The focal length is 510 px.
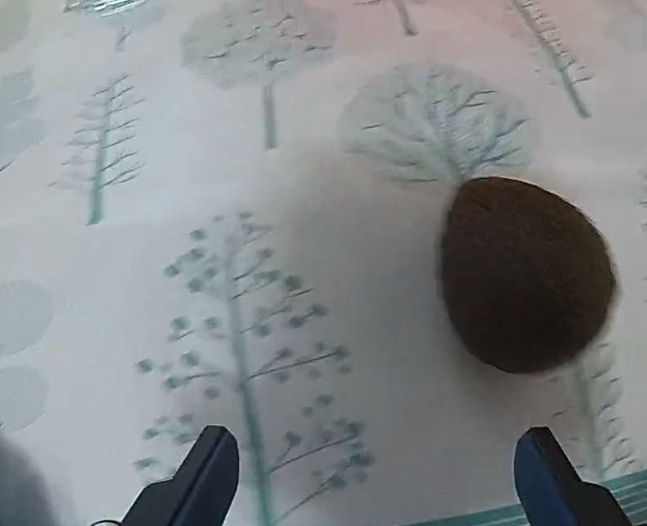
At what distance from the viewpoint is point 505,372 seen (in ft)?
0.593

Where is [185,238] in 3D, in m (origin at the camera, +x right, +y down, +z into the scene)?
(-0.057, -0.011, 0.203)

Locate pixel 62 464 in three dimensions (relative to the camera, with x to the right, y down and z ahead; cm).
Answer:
(-10.1, 7.3, 16.2)

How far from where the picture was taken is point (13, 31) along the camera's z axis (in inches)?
10.83

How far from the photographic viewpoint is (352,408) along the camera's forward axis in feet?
0.573

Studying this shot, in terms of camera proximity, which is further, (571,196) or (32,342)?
(571,196)

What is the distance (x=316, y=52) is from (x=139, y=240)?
0.136 meters

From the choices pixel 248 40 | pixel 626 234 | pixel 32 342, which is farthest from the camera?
pixel 248 40

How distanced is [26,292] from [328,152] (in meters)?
0.147

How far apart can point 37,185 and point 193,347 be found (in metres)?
0.119

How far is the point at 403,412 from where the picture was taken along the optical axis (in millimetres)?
174

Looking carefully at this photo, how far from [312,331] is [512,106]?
6.25 inches

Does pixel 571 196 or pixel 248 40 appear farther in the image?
pixel 248 40

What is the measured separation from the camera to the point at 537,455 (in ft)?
0.310

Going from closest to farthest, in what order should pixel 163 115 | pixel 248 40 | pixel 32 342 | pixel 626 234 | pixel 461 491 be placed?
pixel 461 491 < pixel 32 342 < pixel 626 234 < pixel 163 115 < pixel 248 40

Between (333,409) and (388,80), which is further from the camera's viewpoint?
(388,80)

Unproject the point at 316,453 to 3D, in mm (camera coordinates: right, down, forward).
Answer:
(-3, 66, 167)

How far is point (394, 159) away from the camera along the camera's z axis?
22.3 cm

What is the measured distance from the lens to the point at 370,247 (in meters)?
0.203

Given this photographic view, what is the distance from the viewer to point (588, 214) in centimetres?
21.4

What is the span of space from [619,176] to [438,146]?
98 mm

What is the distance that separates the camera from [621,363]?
18.2 cm

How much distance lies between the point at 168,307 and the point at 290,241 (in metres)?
0.055
